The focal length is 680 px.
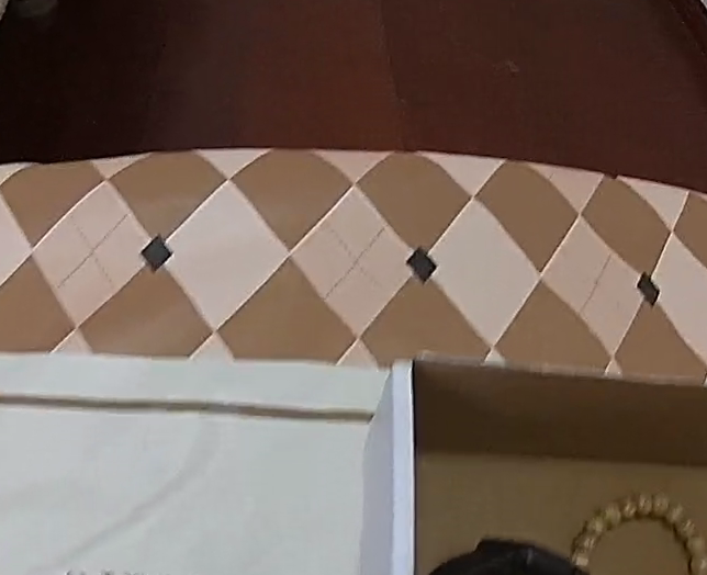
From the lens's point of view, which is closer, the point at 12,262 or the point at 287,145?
the point at 12,262

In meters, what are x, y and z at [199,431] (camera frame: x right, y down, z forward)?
(-0.060, 0.057, 0.256)

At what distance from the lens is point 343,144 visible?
0.98 m

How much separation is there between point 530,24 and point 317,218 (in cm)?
111.4

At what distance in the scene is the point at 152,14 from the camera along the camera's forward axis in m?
1.13

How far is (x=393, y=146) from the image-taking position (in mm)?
988

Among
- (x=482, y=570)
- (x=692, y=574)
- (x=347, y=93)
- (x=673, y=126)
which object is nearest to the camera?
(x=482, y=570)

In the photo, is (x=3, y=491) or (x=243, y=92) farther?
(x=243, y=92)

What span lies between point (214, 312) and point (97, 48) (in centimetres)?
96.5

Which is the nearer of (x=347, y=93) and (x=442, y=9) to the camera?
(x=347, y=93)

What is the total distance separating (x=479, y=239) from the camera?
0.33 m

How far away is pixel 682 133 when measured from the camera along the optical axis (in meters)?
1.14

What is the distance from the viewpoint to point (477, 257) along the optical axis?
319 millimetres

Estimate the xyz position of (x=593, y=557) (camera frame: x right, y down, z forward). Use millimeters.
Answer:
(102, 103, 247)

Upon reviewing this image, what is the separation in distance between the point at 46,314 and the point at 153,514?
0.10 m

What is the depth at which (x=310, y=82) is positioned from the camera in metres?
1.05

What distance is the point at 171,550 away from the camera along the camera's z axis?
0.751 ft

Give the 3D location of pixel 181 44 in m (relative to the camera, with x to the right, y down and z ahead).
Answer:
(-0.270, -0.426, 1.081)

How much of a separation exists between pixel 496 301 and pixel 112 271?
0.17 m

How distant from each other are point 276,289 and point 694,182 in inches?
40.11

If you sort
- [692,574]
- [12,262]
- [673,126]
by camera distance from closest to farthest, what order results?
1. [692,574]
2. [12,262]
3. [673,126]

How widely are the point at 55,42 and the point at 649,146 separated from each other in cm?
104.2

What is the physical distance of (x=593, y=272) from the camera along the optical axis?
326mm
